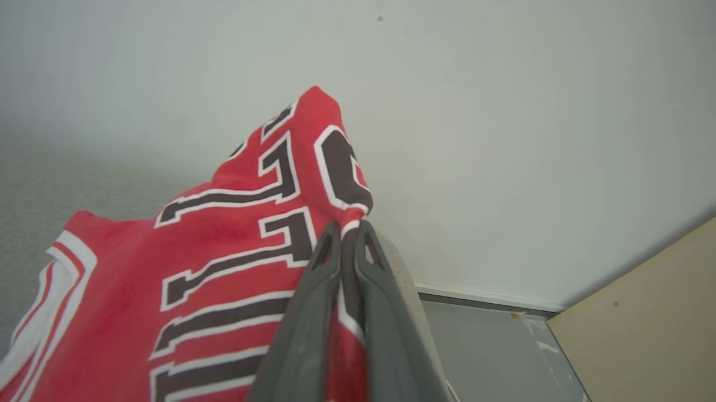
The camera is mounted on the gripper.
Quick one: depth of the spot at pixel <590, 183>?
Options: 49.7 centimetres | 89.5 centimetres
49.7 centimetres
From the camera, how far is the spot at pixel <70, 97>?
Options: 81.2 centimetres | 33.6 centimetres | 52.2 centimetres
33.6 centimetres
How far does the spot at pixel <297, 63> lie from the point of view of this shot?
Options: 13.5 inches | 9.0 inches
13.5 inches
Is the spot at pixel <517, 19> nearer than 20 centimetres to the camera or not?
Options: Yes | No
No
